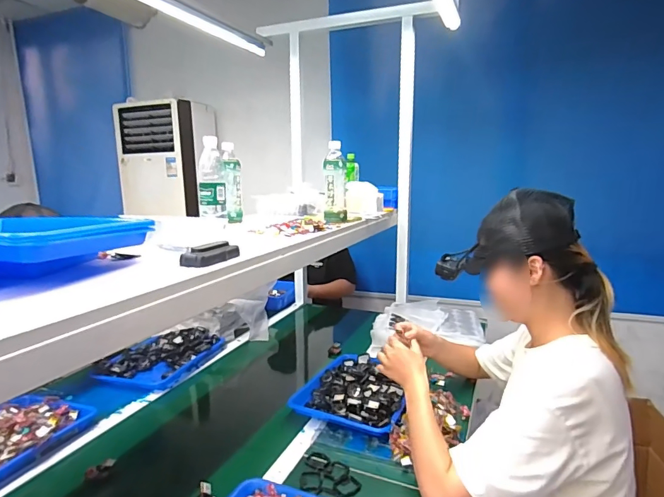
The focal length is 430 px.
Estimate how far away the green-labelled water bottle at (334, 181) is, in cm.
116.8
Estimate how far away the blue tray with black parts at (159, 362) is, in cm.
126.2
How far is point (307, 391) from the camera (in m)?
1.03
